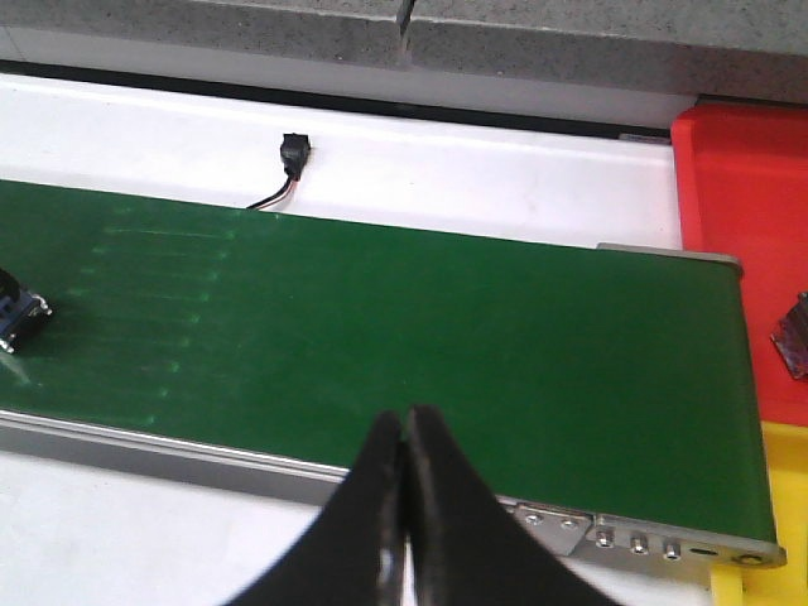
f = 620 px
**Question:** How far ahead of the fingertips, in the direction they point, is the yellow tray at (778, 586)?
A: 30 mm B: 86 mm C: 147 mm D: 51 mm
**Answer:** C: 147 mm

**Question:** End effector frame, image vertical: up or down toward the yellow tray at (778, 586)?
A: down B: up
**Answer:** A: down

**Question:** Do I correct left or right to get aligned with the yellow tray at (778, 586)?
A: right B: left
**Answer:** A: right

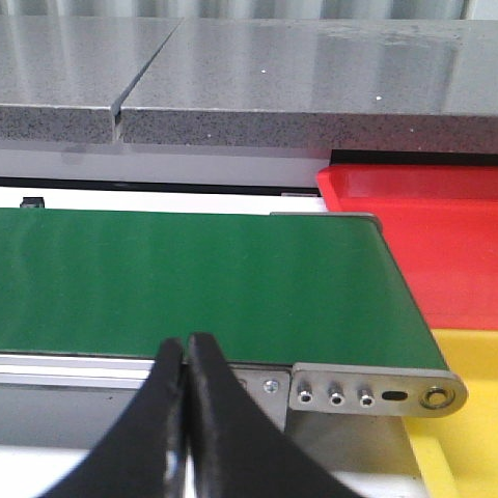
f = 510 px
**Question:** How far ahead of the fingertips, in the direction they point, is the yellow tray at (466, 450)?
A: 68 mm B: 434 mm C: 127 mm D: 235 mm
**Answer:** C: 127 mm

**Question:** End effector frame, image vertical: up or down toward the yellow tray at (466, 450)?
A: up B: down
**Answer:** B: down

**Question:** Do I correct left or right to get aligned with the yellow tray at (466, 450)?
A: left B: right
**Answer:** B: right

